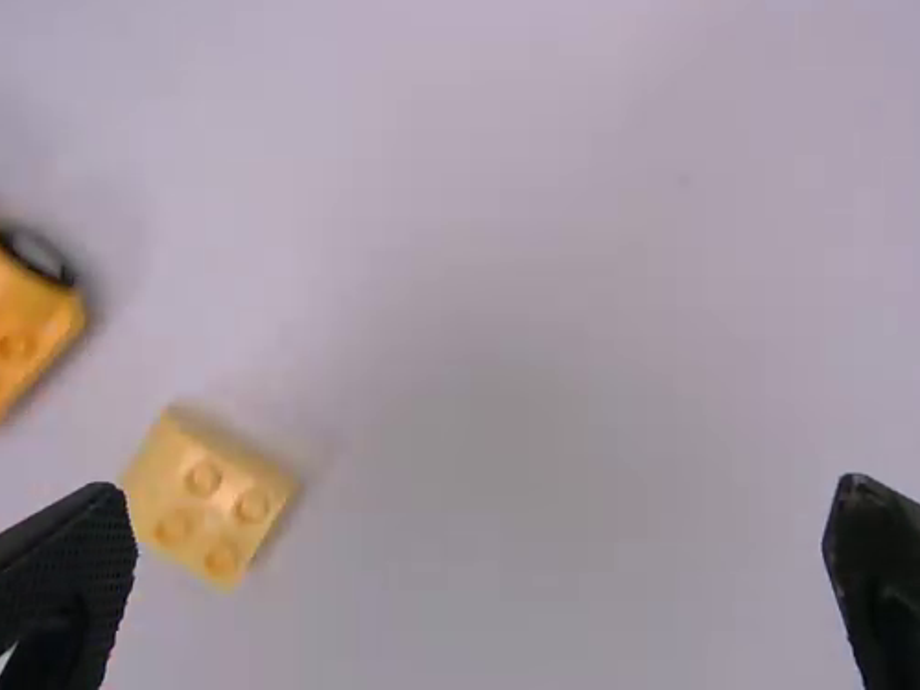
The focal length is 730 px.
the block @ 209,495 measured width (cm): 4.5
